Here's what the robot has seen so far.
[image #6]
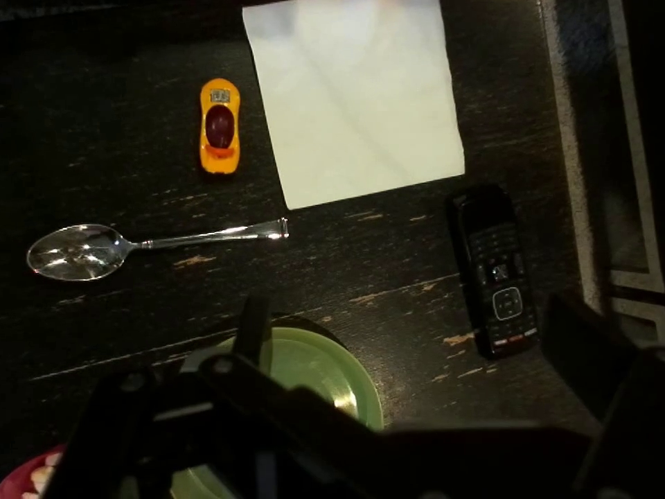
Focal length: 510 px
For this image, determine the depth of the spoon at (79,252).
38.1 centimeters.
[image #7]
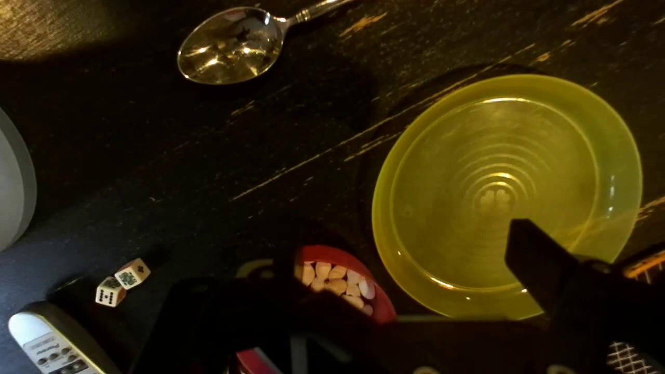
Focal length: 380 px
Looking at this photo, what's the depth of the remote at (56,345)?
30.3 centimeters.
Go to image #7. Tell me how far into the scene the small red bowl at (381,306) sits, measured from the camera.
28.5 centimeters.
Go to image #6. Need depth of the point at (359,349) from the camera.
44.2 centimeters.
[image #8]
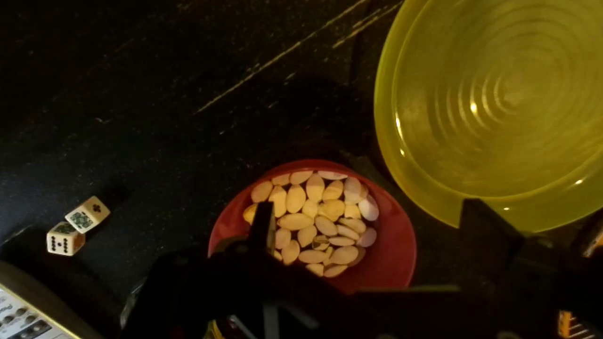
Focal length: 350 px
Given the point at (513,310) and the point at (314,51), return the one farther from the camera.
The point at (314,51).
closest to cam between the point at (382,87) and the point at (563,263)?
The point at (563,263).
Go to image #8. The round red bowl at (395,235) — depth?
21.5 centimeters.
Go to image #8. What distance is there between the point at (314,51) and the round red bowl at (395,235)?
12.1 centimeters.
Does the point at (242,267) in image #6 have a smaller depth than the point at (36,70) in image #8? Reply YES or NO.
NO.
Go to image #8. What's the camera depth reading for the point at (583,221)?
24.8 centimeters.
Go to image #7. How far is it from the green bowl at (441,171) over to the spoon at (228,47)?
16.7 centimeters.
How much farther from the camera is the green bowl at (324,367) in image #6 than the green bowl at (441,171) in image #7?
15.8 centimeters.
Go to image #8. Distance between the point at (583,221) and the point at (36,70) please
37.1 centimeters.
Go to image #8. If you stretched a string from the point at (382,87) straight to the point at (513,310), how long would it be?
14.4 centimeters.
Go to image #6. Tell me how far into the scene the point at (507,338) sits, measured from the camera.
45.1 centimeters.
